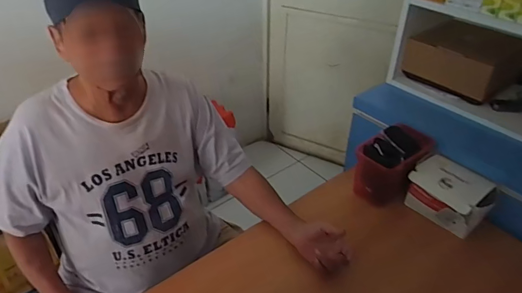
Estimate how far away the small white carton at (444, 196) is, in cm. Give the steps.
Edge pixels: (410, 172), (485, 216)
Actual size ~ 21.7 cm
Apparent size = sqrt((485 - 410)**2 + (216 - 172)**2) = 87 px
Focal length ~ 390 px
Distance from the camera = focal length * actual size / apparent size = 390 * 21.7 / 87 = 97.3 cm
